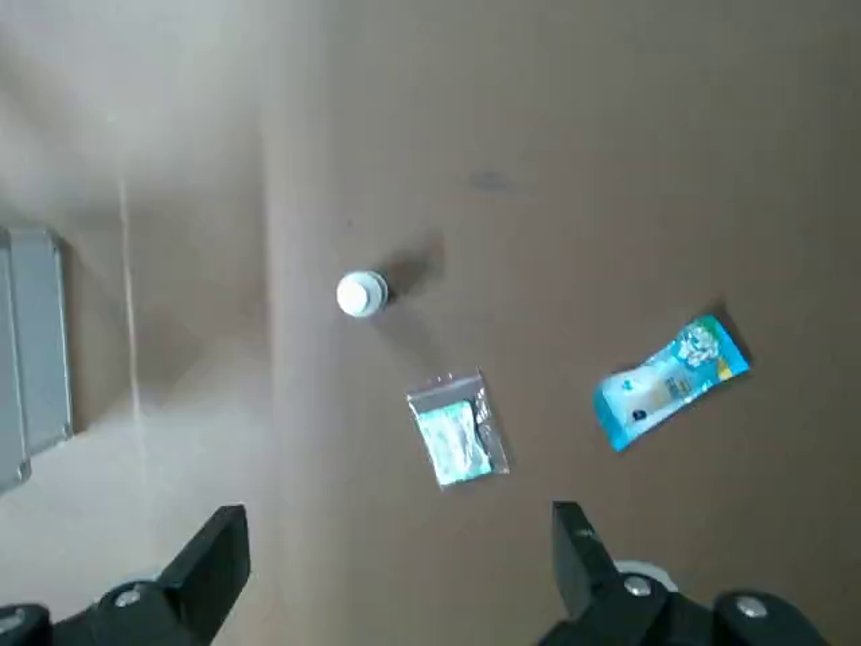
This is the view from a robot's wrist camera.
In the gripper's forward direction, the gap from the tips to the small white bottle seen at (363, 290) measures 35.1 cm.
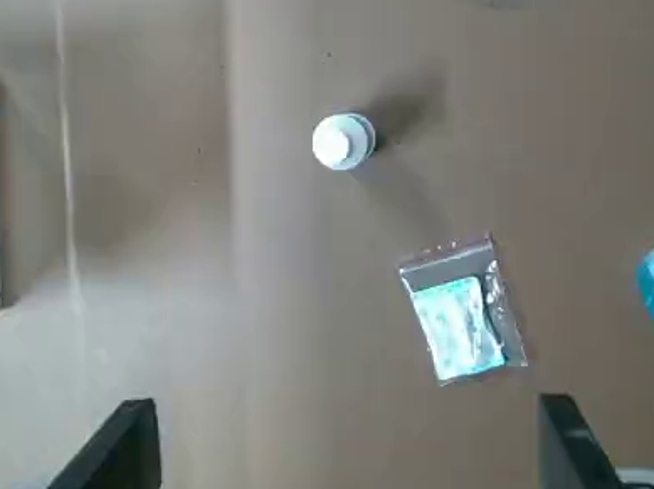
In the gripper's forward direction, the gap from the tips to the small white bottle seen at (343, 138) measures 35.4 cm.
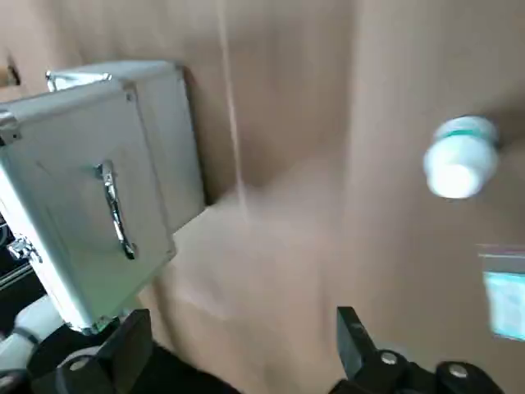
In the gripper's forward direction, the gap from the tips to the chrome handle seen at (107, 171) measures 19.3 cm.
